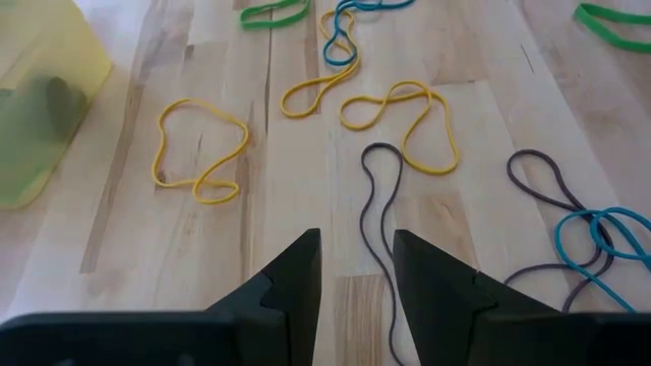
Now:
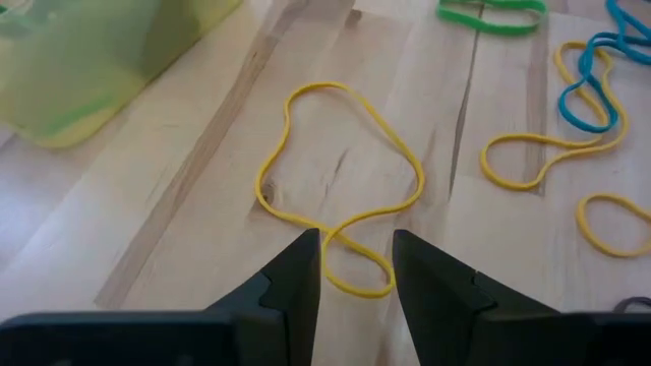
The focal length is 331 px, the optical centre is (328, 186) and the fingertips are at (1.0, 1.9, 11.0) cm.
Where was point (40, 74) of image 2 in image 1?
out of view
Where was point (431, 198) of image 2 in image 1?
[256, 140]
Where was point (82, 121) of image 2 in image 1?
[32, 183]
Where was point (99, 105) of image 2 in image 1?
[38, 169]
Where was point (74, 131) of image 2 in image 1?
[30, 191]
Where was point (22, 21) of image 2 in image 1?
out of view
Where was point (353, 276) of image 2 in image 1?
[215, 196]
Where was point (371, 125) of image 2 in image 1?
[213, 115]
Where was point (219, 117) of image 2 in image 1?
[119, 147]
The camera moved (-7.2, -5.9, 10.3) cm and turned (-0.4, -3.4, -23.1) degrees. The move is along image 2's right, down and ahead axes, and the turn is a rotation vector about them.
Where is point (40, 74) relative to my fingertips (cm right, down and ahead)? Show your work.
Match in image 1: out of view, so can't triangulate
Depth by eye ≈ 13.9 cm
Right of the camera ≈ -12.3 cm
Down from the camera ≈ -4.8 cm
Offset = (right, down, depth) - fingertips = (-12.3, -4.8, 13.9) - (1.0, 1.9, 11.0) = (-13.3, -6.7, 2.9) cm
Between the fingers? no
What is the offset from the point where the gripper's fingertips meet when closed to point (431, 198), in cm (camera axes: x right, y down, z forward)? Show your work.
Match in image 1: (256, 140)
Lens distortion: small
Without the rotation = (256, 140) rotated by (0.4, 3.4, 23.1) degrees = (300, 118)
Shift in x = 300 - 431 = -131 px
Pixels from centre = 300 - 328 = -28 px
Depth = (focal length * move right - pixels from centre * move ahead) / shift = (331 * (-7.2) - (-28) * 10.3) / (-131) = (-2383.2 - (-288.4)) / (-131) = -2094.8 / (-131) = 16.0 cm
Right of the camera = (x - centre x) * depth / focal length = (431 - 328) * 16.0 / 331 = 5.0 cm
Down from the camera = (y - centre y) * depth / focal length = (198 - 186) * 16.0 / 331 = 0.6 cm
Offset = (right, down, depth) - fingertips = (5.0, 0.6, 16.0) - (1.0, 1.9, 11.0) = (4.0, -1.3, 5.0) cm
Between the fingers? no
